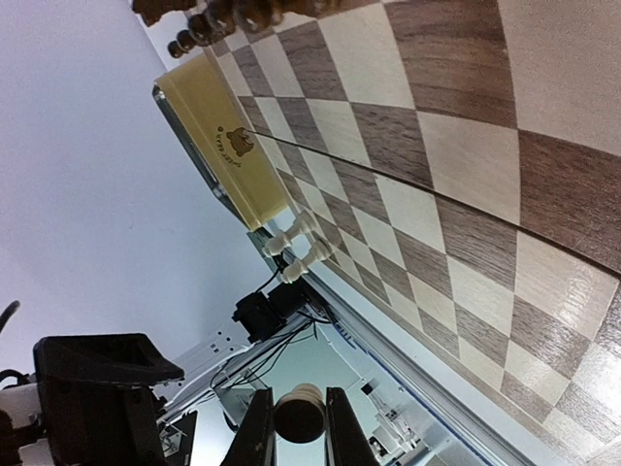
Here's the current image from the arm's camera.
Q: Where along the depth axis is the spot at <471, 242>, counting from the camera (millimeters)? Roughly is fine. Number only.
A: 97
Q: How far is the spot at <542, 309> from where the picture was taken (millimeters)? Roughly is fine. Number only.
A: 81
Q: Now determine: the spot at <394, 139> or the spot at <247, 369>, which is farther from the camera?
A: spot at <247, 369>
